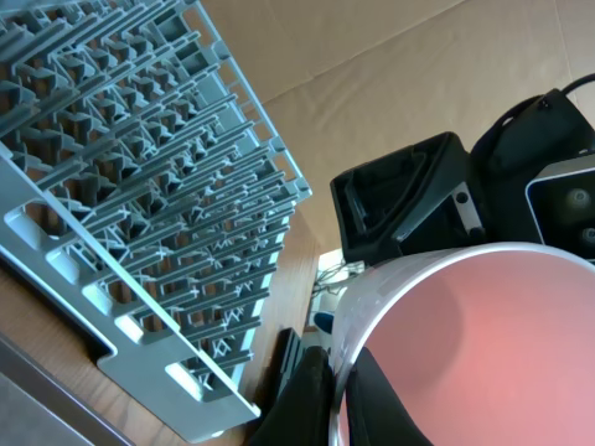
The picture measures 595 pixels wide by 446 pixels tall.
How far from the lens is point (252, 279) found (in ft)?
2.11

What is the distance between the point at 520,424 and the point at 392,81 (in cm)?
79.6

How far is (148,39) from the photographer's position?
2.090 feet

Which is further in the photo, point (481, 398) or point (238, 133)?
point (238, 133)

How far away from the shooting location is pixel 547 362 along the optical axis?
0.10m

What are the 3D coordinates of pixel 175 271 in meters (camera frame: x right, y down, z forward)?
(-0.151, 0.061, 0.519)

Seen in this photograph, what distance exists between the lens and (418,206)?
15.3 centimetres

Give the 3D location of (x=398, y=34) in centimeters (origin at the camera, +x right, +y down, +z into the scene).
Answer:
(19.8, -37.0, 76.9)

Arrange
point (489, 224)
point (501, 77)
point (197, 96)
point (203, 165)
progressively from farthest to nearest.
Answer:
point (501, 77)
point (197, 96)
point (203, 165)
point (489, 224)

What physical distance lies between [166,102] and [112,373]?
32.8 centimetres

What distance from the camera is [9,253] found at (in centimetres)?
33.6

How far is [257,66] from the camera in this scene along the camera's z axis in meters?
0.84

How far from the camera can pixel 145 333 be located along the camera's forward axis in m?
0.39

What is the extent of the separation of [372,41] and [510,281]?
78.2cm

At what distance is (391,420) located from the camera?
2.34 inches

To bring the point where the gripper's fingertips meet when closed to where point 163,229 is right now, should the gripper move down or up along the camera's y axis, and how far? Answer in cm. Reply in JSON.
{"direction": "up", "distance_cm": 2.6}

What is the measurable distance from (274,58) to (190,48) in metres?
0.20

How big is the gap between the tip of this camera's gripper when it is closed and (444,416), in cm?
5.7

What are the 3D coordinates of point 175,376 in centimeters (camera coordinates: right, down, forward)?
(-12.0, 15.2, 41.2)

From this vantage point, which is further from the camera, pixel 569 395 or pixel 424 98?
pixel 424 98

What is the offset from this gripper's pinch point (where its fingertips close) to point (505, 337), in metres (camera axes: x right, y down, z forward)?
(0.054, 0.001, 0.021)

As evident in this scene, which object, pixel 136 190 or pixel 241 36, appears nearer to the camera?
pixel 136 190

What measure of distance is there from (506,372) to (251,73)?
0.83 m

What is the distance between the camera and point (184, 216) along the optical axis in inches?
23.29

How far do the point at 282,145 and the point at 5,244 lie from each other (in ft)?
1.67

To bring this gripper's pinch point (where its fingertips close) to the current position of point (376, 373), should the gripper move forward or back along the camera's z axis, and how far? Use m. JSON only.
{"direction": "back", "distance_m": 0.019}

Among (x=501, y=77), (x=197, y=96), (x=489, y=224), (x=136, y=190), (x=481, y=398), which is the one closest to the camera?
(x=481, y=398)
